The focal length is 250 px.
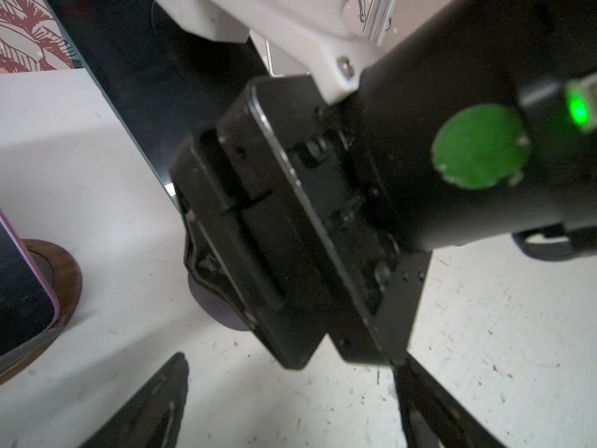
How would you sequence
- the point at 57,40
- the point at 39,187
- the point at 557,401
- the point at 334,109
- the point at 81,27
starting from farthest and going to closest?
the point at 57,40, the point at 39,187, the point at 557,401, the point at 81,27, the point at 334,109

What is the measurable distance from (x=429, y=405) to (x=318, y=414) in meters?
0.091

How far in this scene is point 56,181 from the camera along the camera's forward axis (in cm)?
21.2

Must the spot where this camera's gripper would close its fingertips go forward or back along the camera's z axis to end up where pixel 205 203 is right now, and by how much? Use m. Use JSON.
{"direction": "back", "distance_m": 0.034}

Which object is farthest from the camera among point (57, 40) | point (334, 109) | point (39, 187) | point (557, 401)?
point (57, 40)

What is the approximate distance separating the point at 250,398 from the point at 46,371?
11.1cm

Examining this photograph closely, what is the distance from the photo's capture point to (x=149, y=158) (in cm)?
11.0

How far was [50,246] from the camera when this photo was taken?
0.169m

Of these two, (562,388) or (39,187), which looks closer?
(562,388)

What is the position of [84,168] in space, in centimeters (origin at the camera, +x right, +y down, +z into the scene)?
(-20.2, -4.9, 22.8)

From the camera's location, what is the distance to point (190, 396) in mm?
138

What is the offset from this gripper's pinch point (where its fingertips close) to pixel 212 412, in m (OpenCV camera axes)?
(-0.043, 0.046, 0.039)

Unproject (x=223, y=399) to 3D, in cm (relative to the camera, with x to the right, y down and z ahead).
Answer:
(-4.2, 9.1, 14.0)

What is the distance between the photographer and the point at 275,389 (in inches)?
5.81

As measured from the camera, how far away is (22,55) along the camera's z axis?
331 mm

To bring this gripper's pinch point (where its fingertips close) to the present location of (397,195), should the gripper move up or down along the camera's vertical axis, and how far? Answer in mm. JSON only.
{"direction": "up", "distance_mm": 55}

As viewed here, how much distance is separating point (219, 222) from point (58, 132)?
1.029 ft

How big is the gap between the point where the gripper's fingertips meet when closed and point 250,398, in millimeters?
68

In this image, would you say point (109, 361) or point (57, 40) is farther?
point (57, 40)

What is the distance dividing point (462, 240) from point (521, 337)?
0.205 metres

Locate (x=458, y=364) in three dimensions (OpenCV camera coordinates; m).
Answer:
(0.108, 0.090, 0.178)

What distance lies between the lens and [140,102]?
108 mm

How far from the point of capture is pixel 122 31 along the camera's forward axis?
0.104 meters

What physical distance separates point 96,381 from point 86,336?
0.027 metres

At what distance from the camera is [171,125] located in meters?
0.115

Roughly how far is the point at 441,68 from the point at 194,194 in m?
0.061

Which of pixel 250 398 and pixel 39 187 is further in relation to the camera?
pixel 39 187
